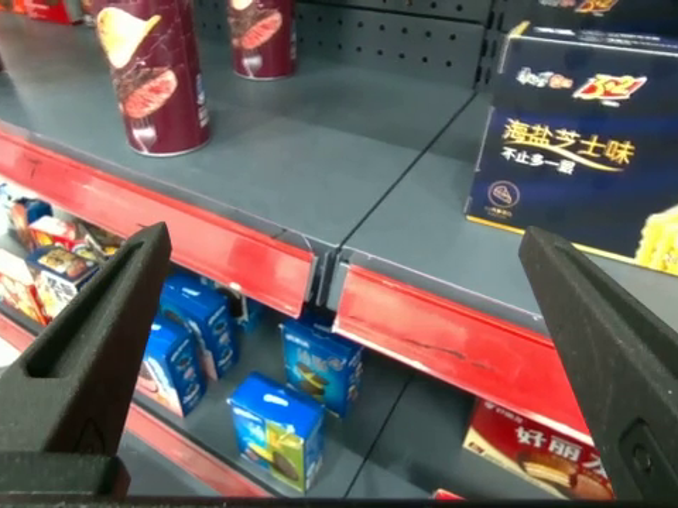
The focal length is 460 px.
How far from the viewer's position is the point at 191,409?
2.128ft

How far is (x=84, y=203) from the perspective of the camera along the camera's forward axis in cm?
35.5

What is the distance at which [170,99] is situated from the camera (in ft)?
1.06

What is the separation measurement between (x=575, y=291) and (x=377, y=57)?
1.521ft

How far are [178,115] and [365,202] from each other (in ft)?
0.50

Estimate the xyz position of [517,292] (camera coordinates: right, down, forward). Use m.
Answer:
(0.095, 0.021, 0.250)

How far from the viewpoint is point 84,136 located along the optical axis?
1.221 ft

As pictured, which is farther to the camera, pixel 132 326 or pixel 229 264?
pixel 229 264

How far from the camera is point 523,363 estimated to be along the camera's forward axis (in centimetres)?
23.8

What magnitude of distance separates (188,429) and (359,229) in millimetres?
481

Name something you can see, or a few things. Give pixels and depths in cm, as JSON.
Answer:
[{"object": "red price rail", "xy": [432, 328], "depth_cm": 25.6}, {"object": "blue box", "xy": [630, 155], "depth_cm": 24.4}]

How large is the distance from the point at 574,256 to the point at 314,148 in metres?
0.28

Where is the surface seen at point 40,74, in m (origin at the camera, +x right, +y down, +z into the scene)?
(-0.324, -0.196, 0.482)

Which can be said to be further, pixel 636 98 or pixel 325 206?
pixel 325 206

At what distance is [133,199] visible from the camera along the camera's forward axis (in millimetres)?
328

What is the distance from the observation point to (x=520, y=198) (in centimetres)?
28.1

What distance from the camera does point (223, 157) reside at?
0.35 meters

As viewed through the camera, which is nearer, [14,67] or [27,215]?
[14,67]
